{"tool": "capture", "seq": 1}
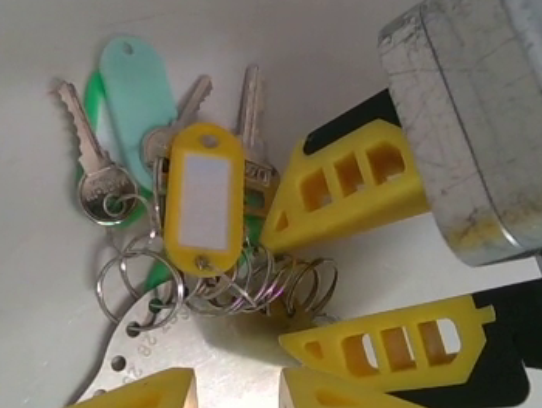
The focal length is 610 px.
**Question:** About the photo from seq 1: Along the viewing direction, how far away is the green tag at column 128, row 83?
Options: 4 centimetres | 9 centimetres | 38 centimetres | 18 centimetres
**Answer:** 18 centimetres

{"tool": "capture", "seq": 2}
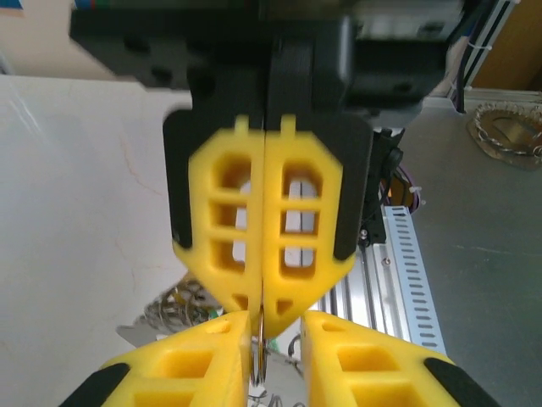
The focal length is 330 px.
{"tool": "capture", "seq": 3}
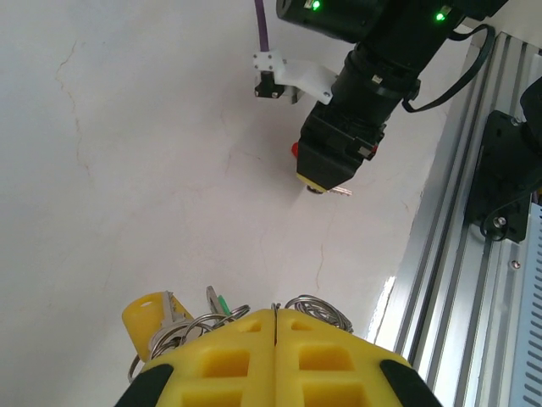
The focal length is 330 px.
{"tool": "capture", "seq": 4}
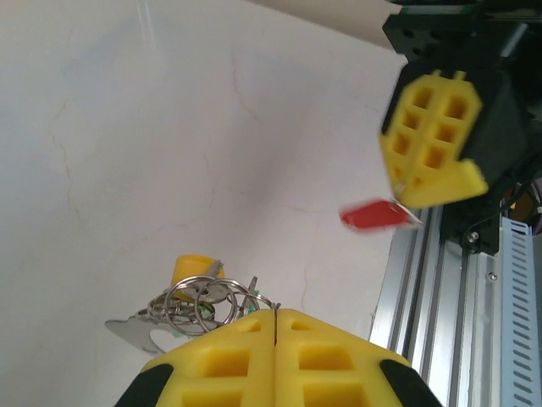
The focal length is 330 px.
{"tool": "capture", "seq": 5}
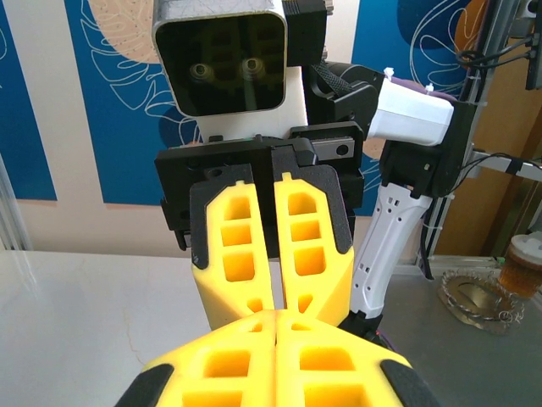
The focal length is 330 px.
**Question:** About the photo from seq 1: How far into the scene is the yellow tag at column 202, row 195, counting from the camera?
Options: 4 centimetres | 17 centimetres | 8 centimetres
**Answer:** 17 centimetres

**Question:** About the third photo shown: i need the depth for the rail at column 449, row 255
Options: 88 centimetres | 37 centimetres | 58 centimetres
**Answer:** 37 centimetres

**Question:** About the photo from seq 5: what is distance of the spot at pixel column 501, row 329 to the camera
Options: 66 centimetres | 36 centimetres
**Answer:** 66 centimetres

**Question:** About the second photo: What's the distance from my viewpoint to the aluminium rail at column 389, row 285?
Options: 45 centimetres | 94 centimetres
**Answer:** 45 centimetres

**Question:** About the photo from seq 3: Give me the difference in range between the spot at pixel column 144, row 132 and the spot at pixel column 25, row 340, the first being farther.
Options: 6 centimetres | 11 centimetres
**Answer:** 11 centimetres

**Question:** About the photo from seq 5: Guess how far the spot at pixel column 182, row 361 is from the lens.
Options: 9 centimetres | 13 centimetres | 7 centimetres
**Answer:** 7 centimetres

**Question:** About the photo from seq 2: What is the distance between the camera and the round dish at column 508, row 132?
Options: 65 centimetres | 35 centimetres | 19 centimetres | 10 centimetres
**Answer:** 65 centimetres

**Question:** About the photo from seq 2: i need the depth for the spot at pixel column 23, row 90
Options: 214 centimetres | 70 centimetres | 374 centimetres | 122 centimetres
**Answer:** 70 centimetres

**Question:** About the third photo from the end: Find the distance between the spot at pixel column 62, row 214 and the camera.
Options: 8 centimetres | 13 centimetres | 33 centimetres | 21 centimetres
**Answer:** 33 centimetres

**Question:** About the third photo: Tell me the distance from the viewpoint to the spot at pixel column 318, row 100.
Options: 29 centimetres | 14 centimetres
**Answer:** 29 centimetres

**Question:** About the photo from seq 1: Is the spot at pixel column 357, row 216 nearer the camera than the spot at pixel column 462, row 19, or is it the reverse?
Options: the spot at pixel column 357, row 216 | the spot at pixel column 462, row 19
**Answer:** the spot at pixel column 462, row 19

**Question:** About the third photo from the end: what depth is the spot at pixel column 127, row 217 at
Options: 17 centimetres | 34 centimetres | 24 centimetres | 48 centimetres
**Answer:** 34 centimetres

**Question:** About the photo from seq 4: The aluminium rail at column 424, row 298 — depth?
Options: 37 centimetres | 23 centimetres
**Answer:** 37 centimetres

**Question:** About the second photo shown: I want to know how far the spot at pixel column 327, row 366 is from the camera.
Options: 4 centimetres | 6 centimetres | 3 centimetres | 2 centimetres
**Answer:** 6 centimetres

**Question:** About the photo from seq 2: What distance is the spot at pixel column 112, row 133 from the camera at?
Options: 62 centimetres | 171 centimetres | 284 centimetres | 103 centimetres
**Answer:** 62 centimetres

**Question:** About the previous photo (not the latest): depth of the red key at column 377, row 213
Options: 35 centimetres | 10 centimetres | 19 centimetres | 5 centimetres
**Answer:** 19 centimetres

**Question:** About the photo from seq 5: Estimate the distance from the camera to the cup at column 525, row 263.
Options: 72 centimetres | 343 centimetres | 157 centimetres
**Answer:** 72 centimetres

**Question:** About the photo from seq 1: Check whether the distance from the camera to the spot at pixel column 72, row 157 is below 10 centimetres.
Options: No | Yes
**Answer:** No

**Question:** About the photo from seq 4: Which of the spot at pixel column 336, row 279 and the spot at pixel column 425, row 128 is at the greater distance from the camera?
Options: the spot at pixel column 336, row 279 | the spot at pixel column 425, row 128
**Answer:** the spot at pixel column 336, row 279

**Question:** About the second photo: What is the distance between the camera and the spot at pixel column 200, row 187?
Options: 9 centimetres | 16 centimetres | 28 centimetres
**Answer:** 9 centimetres

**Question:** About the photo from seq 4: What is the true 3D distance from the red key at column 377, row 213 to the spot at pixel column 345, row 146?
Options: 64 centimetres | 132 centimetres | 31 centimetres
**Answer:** 31 centimetres

